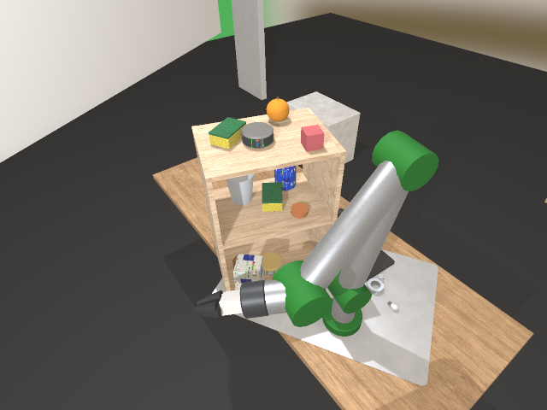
What's the as-the-crow-flies distance from the can at x=257, y=135 to the sponge at x=272, y=196, in cm? Tell me briefly.
Estimated: 24.2 cm.
How much distance separates the camera from the can at x=257, y=135, in cm? Tell me briefly.
Looks like 89.4 cm.
farther from camera: the spot at x=383, y=184 or the sponge at x=272, y=196? Tell me briefly.
the sponge at x=272, y=196
Where along the depth axis is the spot at x=109, y=282, counting from the camera, in cm? Answer in a sentence.
The depth is 198.5 cm.
